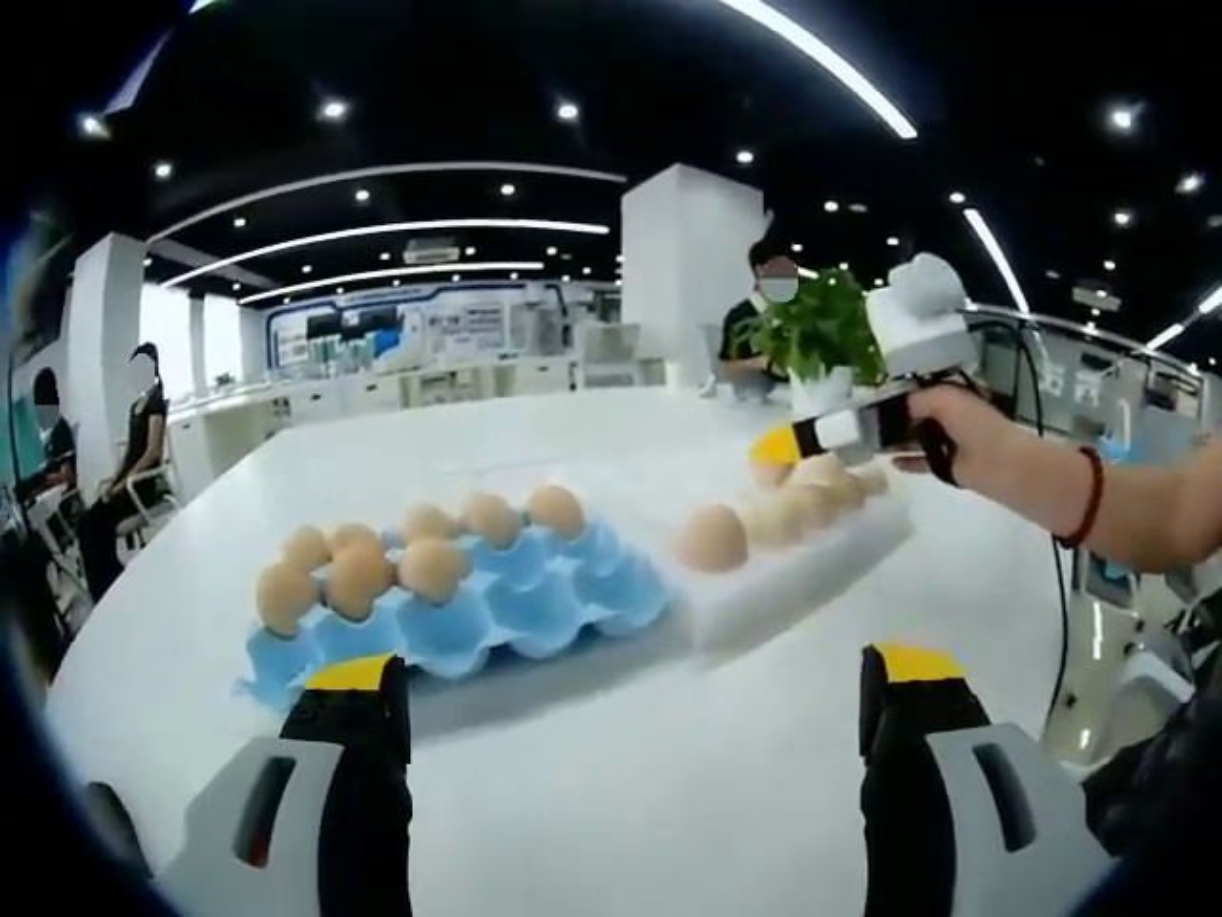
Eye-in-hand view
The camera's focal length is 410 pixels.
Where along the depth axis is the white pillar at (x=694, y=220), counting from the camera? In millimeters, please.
3147 mm
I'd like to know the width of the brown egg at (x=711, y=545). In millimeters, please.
41 mm
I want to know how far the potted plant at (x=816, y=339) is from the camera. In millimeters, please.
717 mm
